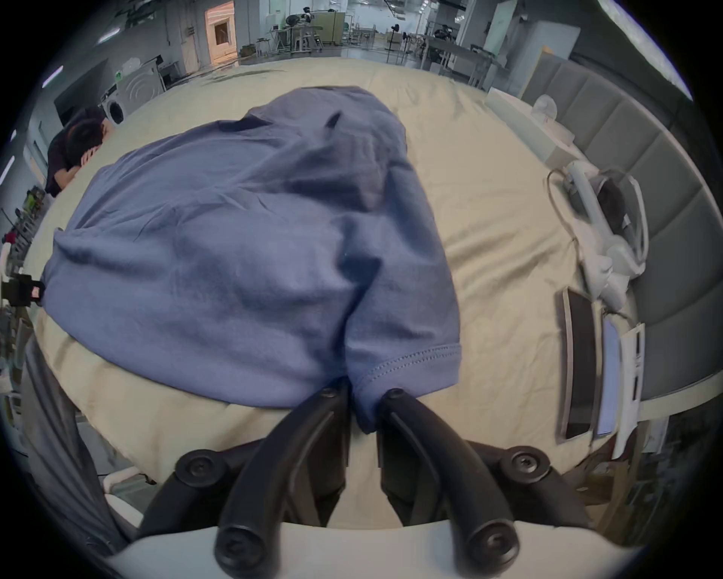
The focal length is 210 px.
- For this image, determine the depth of point (483, 266). No need to be exact.
- 0.16 metres.
- is point (238, 167) further away than 0.09 metres from cam
- Yes.
- Give the depth of point (287, 297) relative to the camera. No need to be exact.
- 0.13 metres.
- Estimate the distance that separates point (508, 204) and point (491, 247). No need to be exact.
- 0.09 metres.
